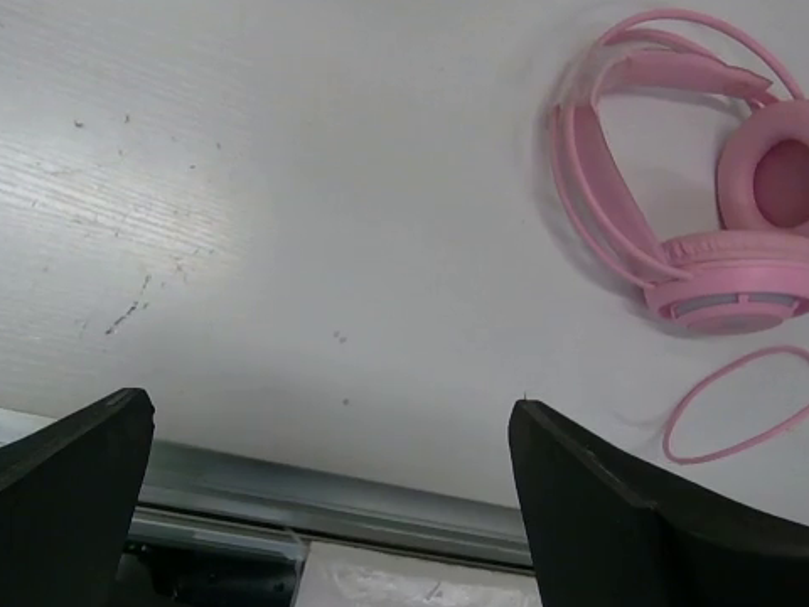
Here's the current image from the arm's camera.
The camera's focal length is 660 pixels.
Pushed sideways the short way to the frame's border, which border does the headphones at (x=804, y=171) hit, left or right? right
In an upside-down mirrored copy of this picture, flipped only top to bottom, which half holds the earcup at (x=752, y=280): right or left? right
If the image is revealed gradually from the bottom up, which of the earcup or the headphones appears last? the headphones
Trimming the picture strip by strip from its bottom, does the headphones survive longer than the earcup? yes
